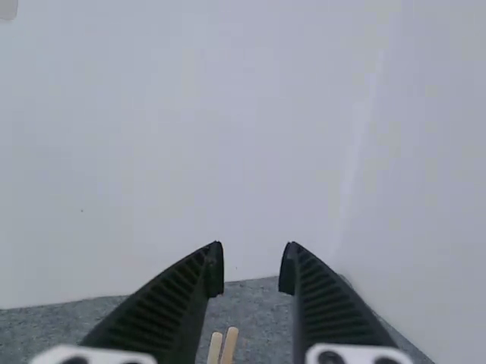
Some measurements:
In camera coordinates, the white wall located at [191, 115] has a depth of 42.5 centimetres.
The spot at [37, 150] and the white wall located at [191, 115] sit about 17.2 centimetres from each other.
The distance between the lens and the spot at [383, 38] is 49.8 centimetres.
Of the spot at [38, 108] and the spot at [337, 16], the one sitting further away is the spot at [337, 16].
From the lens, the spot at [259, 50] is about 43.0 centimetres away.
